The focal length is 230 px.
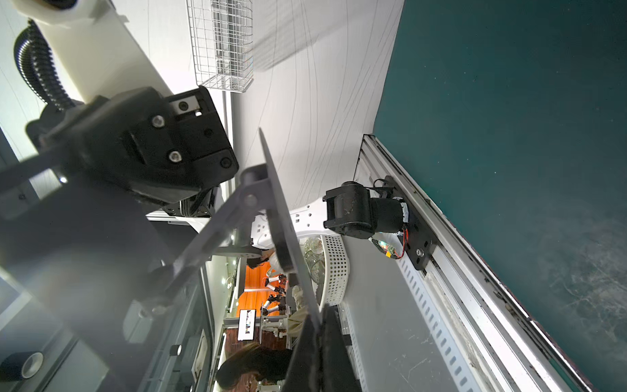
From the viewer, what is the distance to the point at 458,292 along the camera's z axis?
296mm

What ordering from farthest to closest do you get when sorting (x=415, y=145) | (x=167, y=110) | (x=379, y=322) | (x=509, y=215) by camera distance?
(x=379, y=322), (x=415, y=145), (x=509, y=215), (x=167, y=110)

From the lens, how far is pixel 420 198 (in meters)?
0.38

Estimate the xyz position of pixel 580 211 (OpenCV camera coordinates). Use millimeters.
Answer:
(210, 12, 176)

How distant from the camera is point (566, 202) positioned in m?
0.18

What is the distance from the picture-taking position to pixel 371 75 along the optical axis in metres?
0.57

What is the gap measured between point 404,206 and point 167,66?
1.847ft

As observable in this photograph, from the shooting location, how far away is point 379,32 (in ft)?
1.71

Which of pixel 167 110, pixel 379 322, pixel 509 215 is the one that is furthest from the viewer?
pixel 379 322

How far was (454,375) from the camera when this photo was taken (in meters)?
0.30

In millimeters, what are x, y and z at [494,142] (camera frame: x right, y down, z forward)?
(202, -56, 251)

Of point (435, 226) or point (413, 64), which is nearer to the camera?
point (435, 226)

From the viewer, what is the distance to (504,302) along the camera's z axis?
24.0 centimetres

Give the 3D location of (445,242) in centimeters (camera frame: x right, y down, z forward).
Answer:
(18.7, 6.1, 32.1)

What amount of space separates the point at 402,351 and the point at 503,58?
0.44 m

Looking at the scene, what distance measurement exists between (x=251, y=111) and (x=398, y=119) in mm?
366

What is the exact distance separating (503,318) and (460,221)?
107 millimetres

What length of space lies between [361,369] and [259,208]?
0.66 metres

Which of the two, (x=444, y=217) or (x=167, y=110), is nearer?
(x=167, y=110)

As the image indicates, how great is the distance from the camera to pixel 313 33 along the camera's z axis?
0.52 metres

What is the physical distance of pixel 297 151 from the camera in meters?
0.67

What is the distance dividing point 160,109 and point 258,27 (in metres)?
0.49
